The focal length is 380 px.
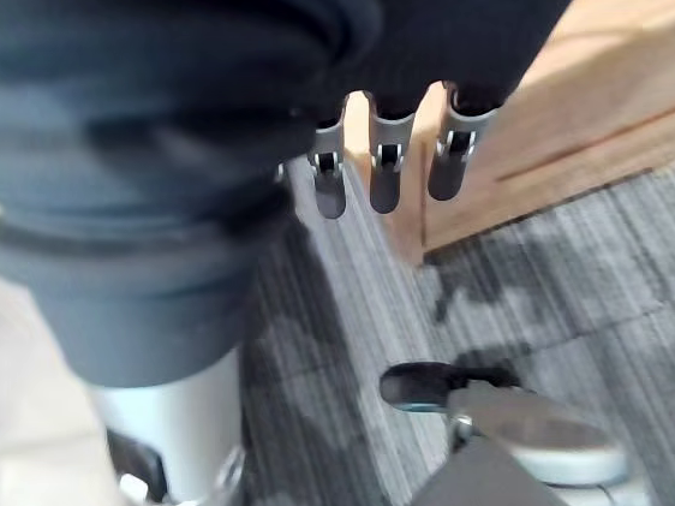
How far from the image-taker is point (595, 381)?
0.61 metres

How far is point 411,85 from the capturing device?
10.3cm

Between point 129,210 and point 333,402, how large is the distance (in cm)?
63.1

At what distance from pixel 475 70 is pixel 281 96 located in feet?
0.19

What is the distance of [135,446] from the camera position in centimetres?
16.1

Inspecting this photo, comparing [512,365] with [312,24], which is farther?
[512,365]

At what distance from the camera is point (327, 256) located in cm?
71.3

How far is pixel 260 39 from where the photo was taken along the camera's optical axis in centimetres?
6.3

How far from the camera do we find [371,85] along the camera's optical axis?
102mm

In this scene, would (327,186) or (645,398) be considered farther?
(645,398)

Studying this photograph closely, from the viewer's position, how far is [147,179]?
6.9cm

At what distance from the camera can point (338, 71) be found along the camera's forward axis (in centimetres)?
8.9

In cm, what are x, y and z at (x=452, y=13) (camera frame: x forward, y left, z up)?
(8.2, -2.4, 5.0)

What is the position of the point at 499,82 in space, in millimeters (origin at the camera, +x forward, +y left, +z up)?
(112, -46, 48)

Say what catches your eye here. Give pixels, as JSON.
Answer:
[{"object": "wooden nightstand", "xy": [598, 87]}]

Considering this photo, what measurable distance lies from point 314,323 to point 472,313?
27.3 cm

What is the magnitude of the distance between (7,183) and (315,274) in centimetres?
64.3
